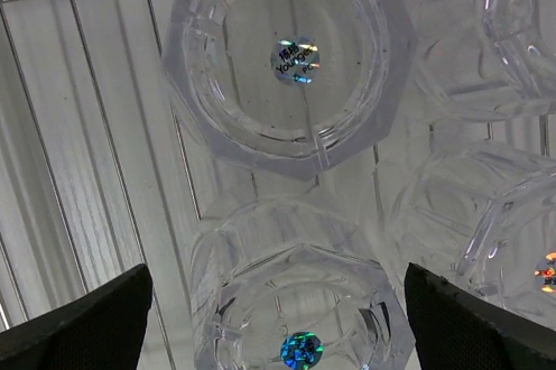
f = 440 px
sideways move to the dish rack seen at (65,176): 10.7 cm left.
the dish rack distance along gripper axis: 7.8 cm.
